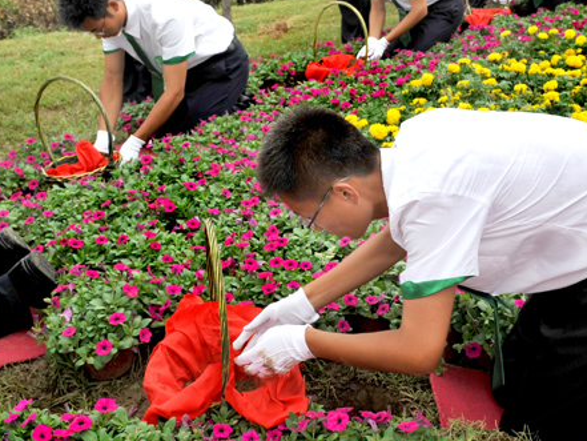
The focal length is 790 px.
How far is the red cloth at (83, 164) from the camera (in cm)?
387.9
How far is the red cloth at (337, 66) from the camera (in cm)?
518.0
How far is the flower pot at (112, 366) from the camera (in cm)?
259.2
